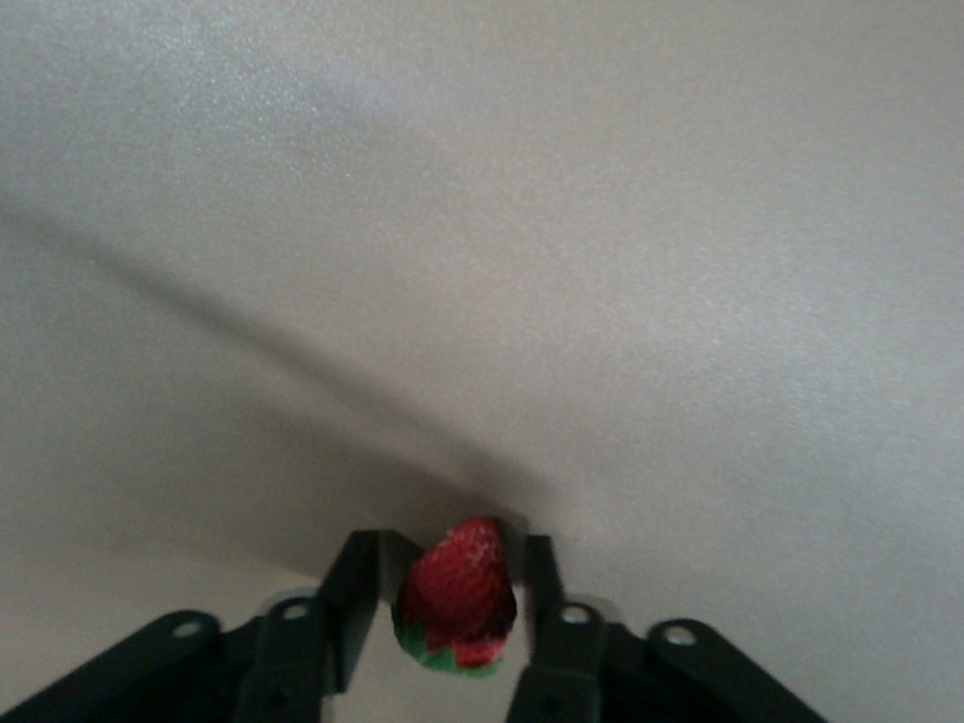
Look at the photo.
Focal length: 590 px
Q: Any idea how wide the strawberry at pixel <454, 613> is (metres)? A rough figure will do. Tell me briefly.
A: I'd put it at 0.03 meters.
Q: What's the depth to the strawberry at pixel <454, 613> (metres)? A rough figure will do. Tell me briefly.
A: Around 0.14 meters.
